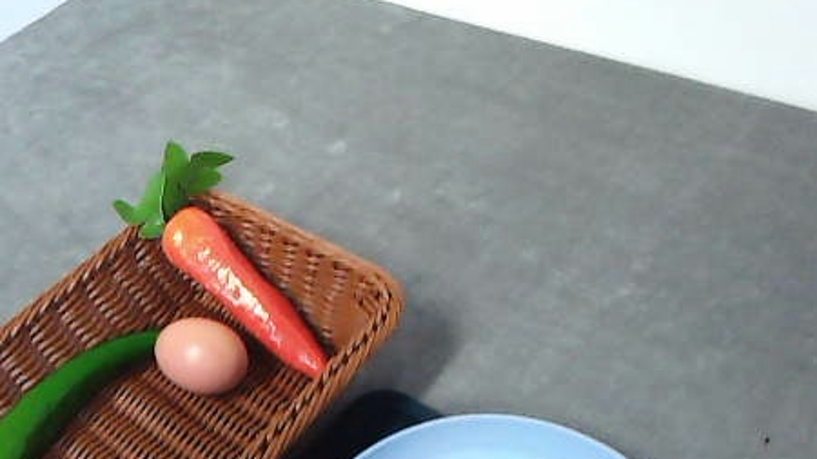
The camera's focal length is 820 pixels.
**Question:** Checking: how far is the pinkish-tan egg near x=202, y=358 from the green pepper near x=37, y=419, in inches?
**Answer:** About 4in

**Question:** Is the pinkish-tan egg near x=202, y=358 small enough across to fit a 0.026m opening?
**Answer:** No

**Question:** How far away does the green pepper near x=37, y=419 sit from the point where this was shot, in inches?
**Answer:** About 18in

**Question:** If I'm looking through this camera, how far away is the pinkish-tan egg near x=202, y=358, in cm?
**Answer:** About 47cm

